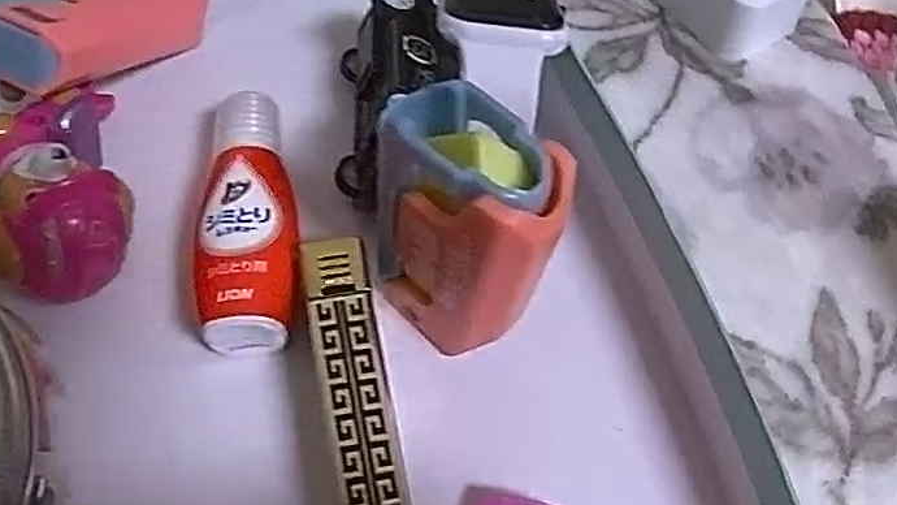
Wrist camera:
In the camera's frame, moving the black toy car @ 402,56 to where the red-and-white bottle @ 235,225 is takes 4.2 cm left, 4.9 cm down and 0.9 cm back.
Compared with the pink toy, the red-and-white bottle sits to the right in the photo.
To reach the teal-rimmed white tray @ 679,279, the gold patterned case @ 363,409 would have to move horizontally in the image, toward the right.
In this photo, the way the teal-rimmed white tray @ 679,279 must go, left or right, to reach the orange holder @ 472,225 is left.
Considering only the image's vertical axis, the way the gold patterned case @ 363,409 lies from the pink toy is down.
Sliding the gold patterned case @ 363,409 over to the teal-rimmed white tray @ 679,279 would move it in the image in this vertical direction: up.
